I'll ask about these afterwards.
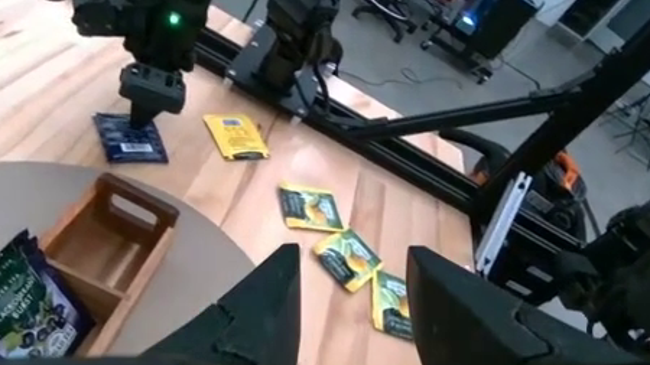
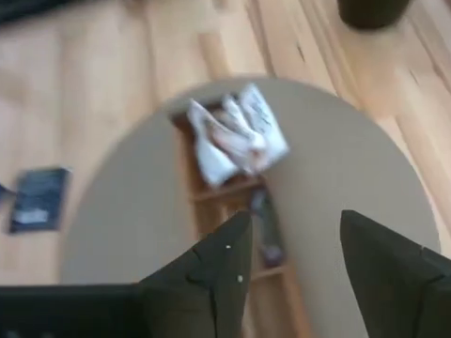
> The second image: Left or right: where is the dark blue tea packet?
left
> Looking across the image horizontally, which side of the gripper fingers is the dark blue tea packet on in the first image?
left
